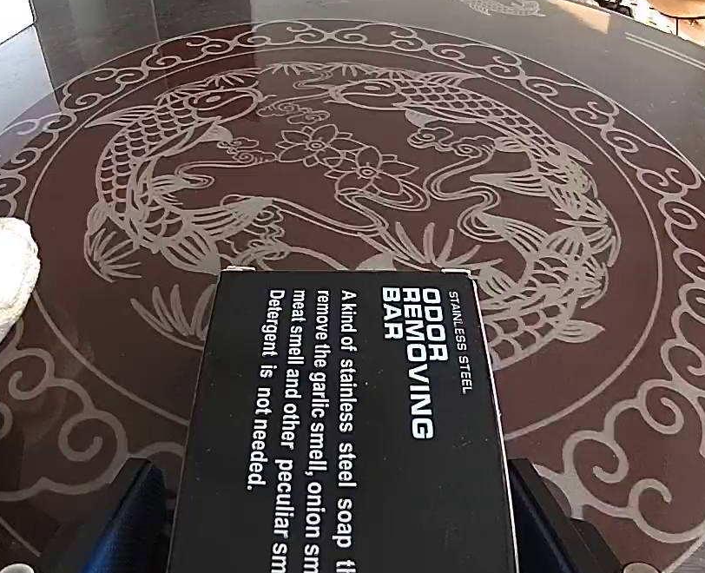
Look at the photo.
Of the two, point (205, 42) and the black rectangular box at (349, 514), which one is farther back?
Point (205, 42).

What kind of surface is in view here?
It is a shiny dark tabletop decorated with pale fish, flowers and swirls.

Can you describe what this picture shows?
A gripper holds a black box with white printed text over a glossy brown table with a fish and flower design, and part of a whitish object shows at the left edge.

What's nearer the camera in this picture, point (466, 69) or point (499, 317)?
Point (499, 317).

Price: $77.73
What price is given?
$77.73

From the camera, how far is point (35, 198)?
7.5 in.

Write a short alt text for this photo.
A black box labelled as a stainless steel odor removing bar, held by a gripper above a decorated tabletop.

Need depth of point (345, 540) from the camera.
3.1 in.

